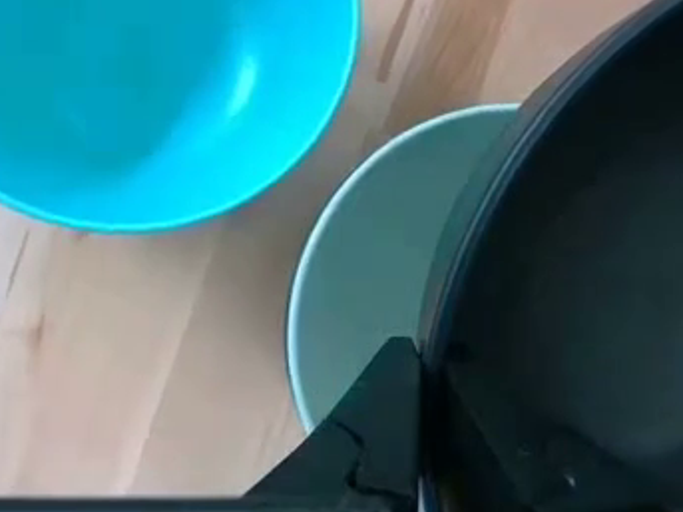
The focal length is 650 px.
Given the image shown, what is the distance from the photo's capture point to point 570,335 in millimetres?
140

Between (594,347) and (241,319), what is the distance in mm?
174

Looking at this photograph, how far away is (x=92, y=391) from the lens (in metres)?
0.274

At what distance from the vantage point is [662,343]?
0.145 m

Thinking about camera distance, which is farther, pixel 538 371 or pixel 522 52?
pixel 522 52

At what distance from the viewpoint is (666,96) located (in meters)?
0.125

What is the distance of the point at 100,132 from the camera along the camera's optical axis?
0.838 ft

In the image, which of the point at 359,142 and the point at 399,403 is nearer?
the point at 399,403

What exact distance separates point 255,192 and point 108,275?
0.102 m

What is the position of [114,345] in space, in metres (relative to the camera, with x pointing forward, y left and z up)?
(0.276, 0.095, -0.038)

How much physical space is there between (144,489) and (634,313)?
0.719ft

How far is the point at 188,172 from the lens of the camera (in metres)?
0.248

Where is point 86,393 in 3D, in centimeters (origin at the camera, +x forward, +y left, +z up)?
(27.4, 10.6, -5.8)

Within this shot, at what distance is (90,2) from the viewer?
0.257 meters

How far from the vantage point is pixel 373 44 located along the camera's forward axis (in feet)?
0.970

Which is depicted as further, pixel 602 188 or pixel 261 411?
pixel 261 411

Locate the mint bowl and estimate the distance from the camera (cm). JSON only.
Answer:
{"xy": [369, 252], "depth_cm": 23.5}

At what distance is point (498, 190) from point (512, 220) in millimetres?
36
